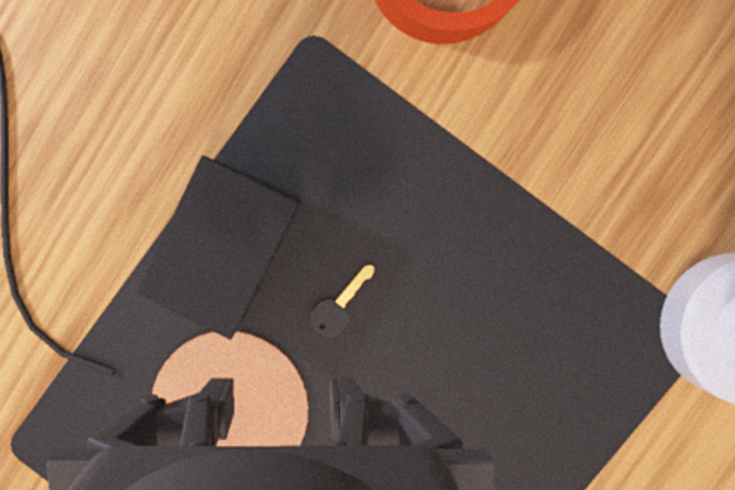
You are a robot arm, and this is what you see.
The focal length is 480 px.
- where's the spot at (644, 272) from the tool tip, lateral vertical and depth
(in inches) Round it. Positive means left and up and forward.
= -9, 1, 5
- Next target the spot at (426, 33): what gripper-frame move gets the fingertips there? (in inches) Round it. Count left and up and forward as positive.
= -3, 6, 5
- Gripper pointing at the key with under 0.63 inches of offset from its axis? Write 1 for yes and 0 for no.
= 0
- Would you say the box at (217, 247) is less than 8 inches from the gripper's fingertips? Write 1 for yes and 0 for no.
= 1
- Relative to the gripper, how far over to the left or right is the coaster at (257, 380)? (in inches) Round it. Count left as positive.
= 1
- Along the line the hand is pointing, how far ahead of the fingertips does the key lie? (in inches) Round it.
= 5
